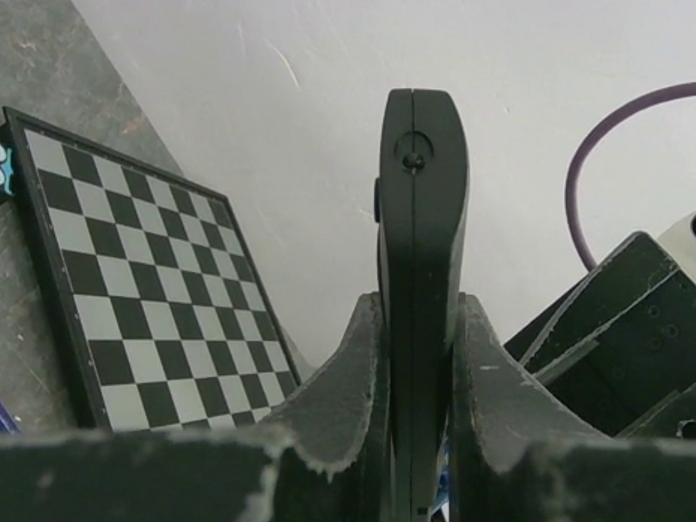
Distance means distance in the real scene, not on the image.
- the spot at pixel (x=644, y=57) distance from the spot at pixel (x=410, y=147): 718 mm
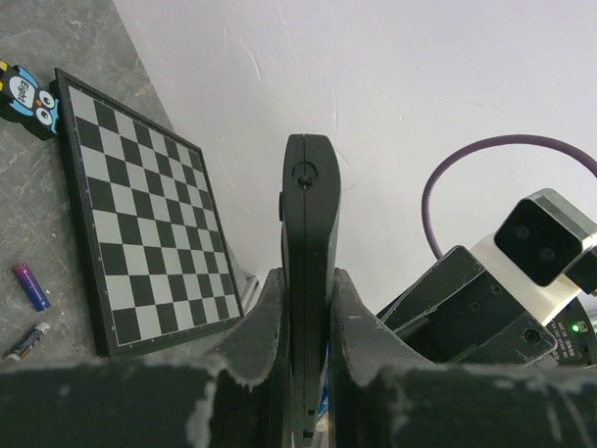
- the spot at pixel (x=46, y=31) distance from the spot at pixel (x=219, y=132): 307 mm
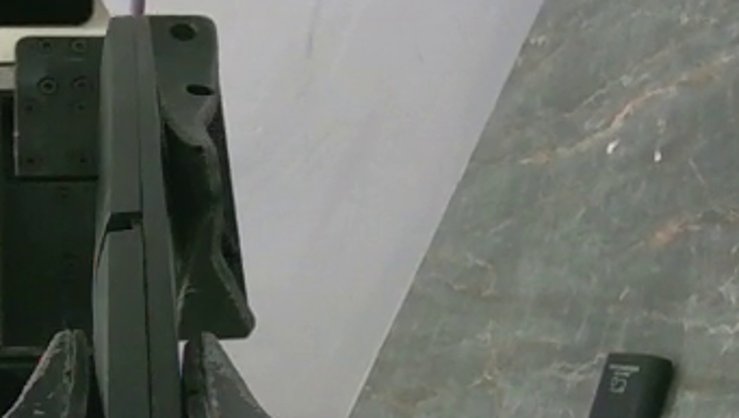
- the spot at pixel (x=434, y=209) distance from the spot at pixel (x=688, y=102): 329 mm
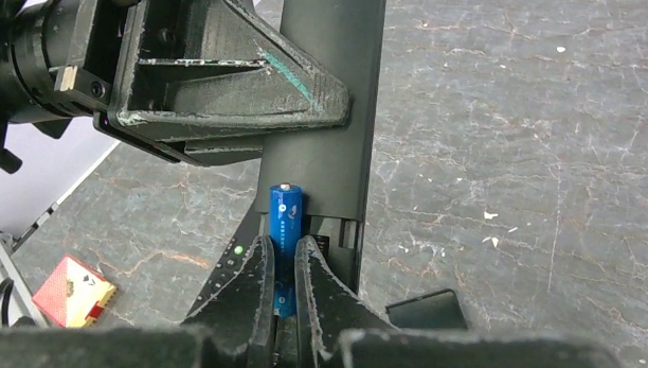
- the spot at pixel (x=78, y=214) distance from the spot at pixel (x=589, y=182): 583 mm
